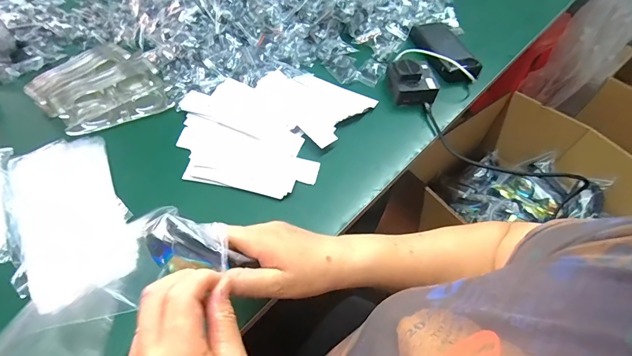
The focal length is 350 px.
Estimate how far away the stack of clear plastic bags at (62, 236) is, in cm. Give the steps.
Edge pixels: (59, 141), (59, 310)
Actual span ≈ 20.9 cm
Apparent span = 310 - 141 = 169 px
Distance = focal length × actual span / apparent span = 350 × 20.9 / 169 = 43.3 cm
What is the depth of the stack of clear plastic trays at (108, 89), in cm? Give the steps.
Edge pixels: (39, 108), (157, 69)
Actual span ≈ 19.3 cm
Apparent span = √((157 - 39)² + (108 - 69)²) = 124 px
Distance = focal length × actual span / apparent span = 350 × 19.3 / 124 = 54.5 cm
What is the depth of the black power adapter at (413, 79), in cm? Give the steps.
Edge pixels: (388, 83), (438, 83)
Actual span ≈ 8.4 cm
Apparent span = 438 - 388 = 50 px
Distance = focal length × actual span / apparent span = 350 × 8.4 / 50 = 58.8 cm
